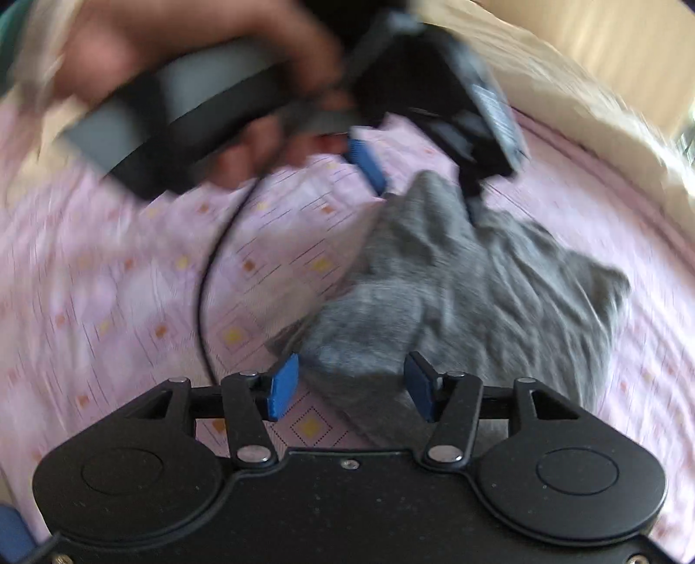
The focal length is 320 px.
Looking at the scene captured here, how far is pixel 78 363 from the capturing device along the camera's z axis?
175 millimetres

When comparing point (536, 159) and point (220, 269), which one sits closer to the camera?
point (220, 269)

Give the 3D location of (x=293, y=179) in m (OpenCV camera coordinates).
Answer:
(-0.058, -0.104, 0.303)

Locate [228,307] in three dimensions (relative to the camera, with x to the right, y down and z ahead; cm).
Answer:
(-8.9, 1.6, 22.0)

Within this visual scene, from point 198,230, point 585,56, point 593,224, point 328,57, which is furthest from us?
point 585,56

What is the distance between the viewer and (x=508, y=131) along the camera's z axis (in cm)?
14.4

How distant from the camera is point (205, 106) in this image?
96 millimetres

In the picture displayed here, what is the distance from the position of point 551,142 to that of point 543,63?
0.26 m

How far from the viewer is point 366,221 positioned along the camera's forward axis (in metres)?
0.28

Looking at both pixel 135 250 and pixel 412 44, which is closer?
pixel 412 44

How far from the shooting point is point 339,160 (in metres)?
0.33

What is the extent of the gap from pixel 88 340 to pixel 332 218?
23.3 cm

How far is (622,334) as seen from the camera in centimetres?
26.0

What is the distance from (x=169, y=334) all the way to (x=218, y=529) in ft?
0.65

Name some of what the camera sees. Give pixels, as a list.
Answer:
- thin black cable (203, 277)

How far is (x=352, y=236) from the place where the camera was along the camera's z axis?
273mm

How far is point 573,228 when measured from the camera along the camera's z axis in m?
0.34

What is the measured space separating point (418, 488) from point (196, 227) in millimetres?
269
